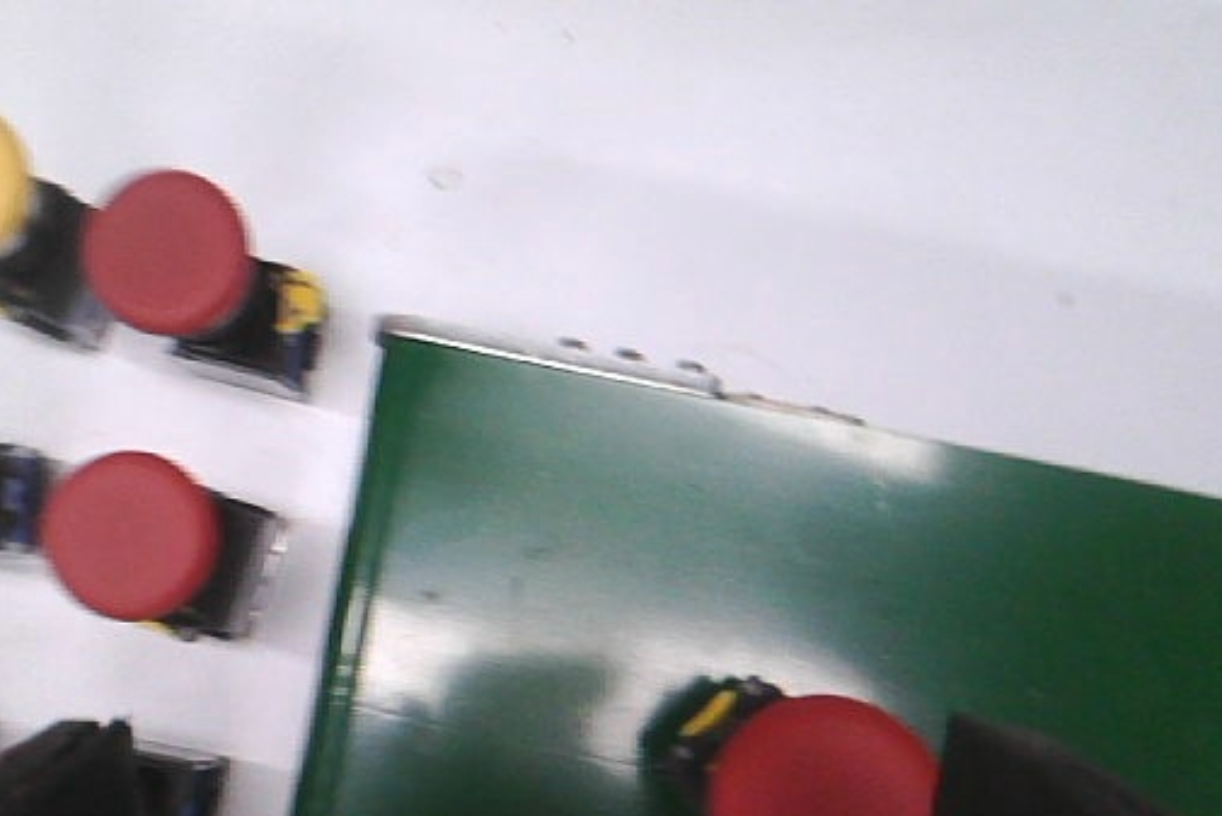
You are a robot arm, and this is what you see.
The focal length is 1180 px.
<question>Grasp planning: width of the red button at (129, 526)?
1) 3.7 centimeters
2) 38.3 centimeters
3) 17.6 centimeters
4) 8.1 centimeters</question>
<answer>1)</answer>
<question>What depth would a depth sensor at the camera report for the red button at (129, 526)?
1) 18.2 centimeters
2) 26.1 centimeters
3) 12.7 centimeters
4) 37.3 centimeters</question>
<answer>2)</answer>
